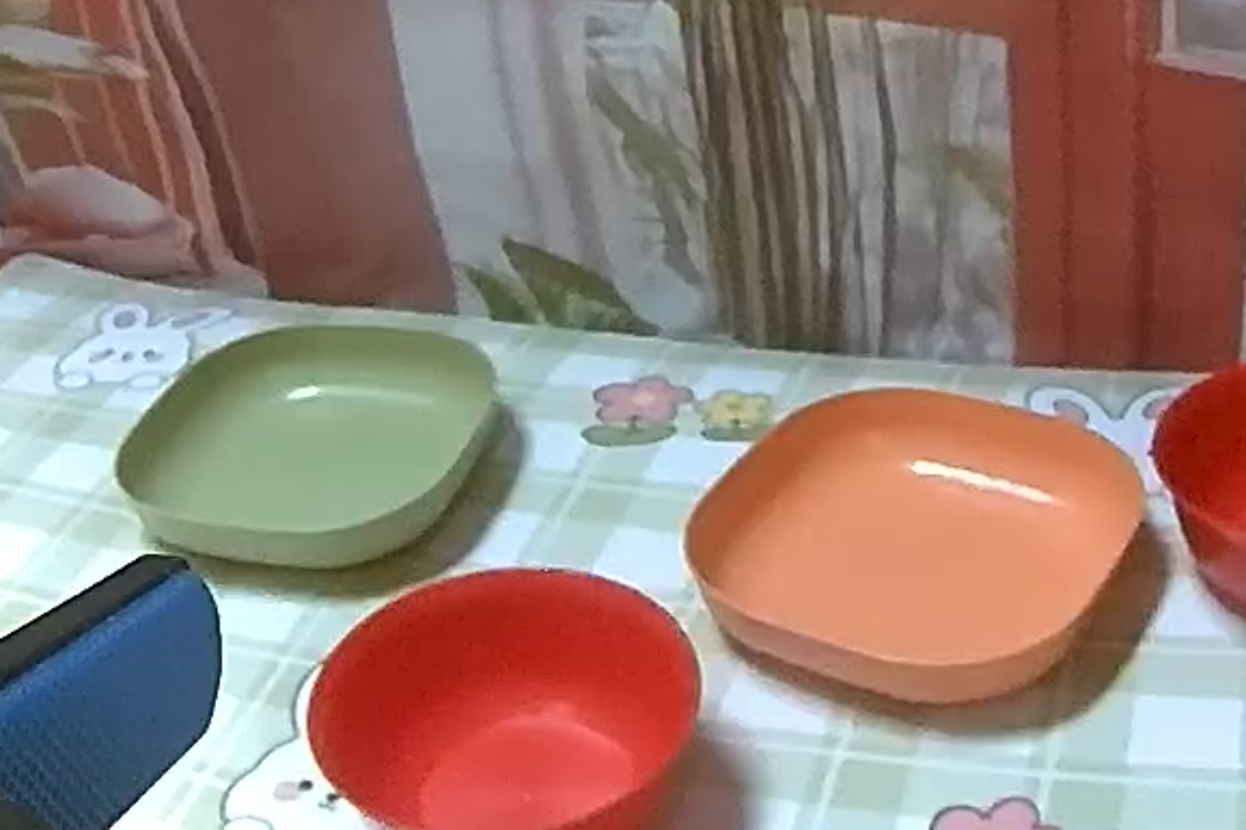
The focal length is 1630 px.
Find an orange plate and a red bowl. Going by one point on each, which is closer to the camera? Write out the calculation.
Orange plate: at (902, 544), depth ~ 57.9 cm
Red bowl: at (507, 718), depth ~ 50.2 cm
Depths: 50.2 < 57.9
Answer: red bowl
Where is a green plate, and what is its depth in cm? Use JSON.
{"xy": [302, 447], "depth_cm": 66.0}
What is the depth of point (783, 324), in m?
0.776
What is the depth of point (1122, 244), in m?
0.695
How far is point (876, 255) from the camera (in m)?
0.739
